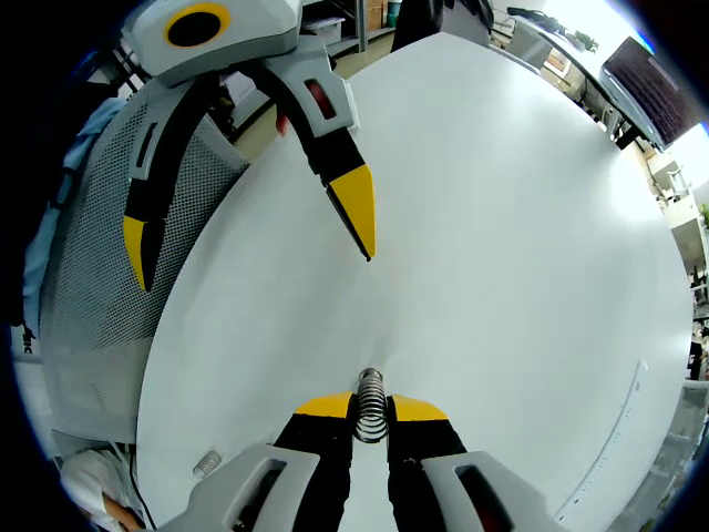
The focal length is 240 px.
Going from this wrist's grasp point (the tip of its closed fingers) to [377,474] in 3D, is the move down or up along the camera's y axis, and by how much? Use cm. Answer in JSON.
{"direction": "down", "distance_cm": 9.8}

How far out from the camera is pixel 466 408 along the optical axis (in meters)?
0.15

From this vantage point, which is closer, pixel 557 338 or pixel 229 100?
pixel 557 338

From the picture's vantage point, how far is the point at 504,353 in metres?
0.16

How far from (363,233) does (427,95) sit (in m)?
0.23

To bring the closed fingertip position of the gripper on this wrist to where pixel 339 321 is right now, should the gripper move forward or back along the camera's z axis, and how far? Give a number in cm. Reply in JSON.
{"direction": "forward", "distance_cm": 4.2}

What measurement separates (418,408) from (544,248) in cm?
19.0

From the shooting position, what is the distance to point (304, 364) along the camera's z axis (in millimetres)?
163

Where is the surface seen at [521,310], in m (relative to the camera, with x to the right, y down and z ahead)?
(0.131, 0.025, 0.165)

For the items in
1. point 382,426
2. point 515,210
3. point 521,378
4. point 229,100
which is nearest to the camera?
point 382,426

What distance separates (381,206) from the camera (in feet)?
0.60

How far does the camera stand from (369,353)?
0.16m

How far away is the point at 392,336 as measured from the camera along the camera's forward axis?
16.5cm

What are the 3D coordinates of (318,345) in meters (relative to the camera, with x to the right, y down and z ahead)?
(-0.034, 0.047, 0.165)

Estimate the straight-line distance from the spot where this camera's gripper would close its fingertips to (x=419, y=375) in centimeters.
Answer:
5.0

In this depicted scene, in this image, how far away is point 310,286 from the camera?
0.17m

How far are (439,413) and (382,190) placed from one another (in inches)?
6.56

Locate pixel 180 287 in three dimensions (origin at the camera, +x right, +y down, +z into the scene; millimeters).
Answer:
(-179, 6, 176)

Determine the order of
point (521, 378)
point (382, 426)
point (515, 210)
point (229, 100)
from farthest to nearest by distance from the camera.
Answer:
1. point (229, 100)
2. point (515, 210)
3. point (521, 378)
4. point (382, 426)

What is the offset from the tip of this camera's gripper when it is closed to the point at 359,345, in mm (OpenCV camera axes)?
(-8, -16, 39)

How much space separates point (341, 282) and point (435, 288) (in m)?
0.07

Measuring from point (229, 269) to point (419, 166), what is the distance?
0.19 meters

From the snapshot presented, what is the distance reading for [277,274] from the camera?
175 mm

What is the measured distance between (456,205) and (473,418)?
0.18m

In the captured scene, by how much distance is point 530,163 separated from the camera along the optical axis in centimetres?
19.0

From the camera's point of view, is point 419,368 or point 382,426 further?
point 419,368

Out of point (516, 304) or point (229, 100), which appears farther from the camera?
point (229, 100)
